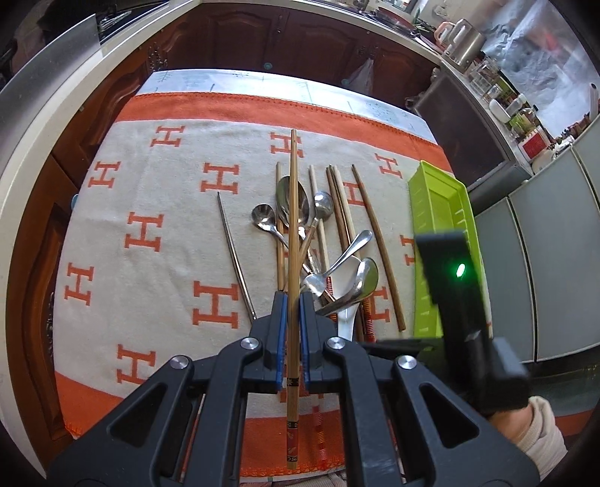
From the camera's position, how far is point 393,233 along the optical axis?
29.8 centimetres

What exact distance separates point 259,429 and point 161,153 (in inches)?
13.76

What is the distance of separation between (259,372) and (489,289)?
847 millimetres

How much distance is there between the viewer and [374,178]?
329 mm

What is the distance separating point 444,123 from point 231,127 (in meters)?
0.94

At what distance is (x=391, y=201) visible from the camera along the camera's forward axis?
320 millimetres

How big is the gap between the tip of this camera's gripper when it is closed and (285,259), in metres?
0.12

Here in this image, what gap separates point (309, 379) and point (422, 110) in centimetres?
122.4

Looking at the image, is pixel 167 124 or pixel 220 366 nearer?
pixel 220 366

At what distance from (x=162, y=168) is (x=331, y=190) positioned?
223 mm

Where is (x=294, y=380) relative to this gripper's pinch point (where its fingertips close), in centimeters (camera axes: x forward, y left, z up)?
(-2.1, 0.0, -4.6)

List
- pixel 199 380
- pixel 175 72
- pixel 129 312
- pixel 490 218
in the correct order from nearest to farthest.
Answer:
pixel 199 380 → pixel 129 312 → pixel 175 72 → pixel 490 218

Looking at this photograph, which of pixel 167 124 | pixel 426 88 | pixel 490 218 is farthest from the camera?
pixel 426 88

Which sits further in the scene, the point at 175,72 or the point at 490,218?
the point at 490,218

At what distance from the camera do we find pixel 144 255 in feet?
0.69

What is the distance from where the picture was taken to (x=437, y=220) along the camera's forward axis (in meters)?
0.33

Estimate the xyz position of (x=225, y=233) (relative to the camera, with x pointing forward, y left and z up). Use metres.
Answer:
(0.242, 0.074, 0.002)

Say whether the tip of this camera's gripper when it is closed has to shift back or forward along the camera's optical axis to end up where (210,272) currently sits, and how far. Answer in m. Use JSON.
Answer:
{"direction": "forward", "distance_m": 0.092}

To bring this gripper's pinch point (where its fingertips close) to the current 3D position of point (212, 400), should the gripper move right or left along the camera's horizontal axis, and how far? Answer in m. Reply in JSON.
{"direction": "left", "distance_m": 0.022}

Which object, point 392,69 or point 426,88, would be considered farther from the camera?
point 426,88

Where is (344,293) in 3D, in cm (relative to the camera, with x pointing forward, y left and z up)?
(23.9, -5.4, -6.3)

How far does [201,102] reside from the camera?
312 millimetres

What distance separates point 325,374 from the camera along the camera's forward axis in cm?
6.8

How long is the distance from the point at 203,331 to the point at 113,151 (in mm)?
281

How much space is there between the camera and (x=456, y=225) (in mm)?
333

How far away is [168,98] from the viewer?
0.979 ft

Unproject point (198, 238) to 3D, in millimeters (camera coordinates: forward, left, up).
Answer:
(232, 102, -4)
